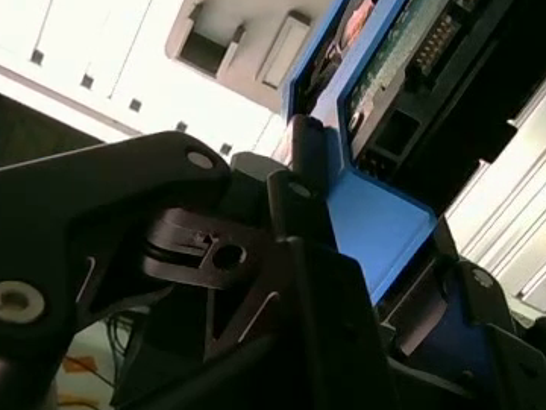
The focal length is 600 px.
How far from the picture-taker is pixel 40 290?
7.3 cm

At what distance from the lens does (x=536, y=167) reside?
0.500 meters

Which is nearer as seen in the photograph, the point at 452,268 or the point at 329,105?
the point at 452,268

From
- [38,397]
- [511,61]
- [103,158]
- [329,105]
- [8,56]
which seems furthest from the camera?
[8,56]

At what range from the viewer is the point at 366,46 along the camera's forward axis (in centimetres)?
16.6

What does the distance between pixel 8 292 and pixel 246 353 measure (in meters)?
0.031

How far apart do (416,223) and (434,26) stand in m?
0.043

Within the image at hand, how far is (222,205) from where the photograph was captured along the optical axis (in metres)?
0.113

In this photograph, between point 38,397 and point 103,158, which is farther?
point 103,158

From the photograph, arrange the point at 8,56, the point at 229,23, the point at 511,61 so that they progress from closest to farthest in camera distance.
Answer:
the point at 511,61 → the point at 229,23 → the point at 8,56

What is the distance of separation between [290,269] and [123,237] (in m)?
0.028

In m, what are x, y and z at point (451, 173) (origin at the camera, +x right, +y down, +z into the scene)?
(0.040, -0.007, 0.134)

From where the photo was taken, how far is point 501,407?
0.086 metres

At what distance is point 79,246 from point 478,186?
470 millimetres

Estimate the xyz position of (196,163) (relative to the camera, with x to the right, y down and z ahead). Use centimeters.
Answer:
(-1.4, -0.7, 11.0)

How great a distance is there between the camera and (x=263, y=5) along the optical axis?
17.14 inches

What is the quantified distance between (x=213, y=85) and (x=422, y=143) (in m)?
0.364

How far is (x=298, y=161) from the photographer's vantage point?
0.451 ft

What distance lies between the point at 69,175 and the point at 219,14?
1.222 ft

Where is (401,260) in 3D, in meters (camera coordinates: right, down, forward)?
(0.030, 0.013, 0.136)

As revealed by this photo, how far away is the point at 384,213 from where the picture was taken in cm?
13.2

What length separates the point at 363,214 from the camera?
13.3 centimetres

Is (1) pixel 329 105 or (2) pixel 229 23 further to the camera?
(2) pixel 229 23
